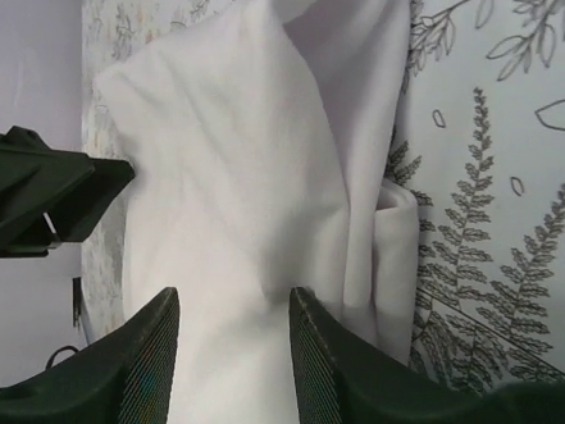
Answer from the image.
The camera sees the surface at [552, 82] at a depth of 3.8 in.
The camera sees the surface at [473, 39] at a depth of 4.4 in.
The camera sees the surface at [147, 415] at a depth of 3.7 in.
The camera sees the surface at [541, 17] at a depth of 3.9 in.
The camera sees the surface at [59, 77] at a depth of 28.1 in.
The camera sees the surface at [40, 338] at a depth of 32.4 in.
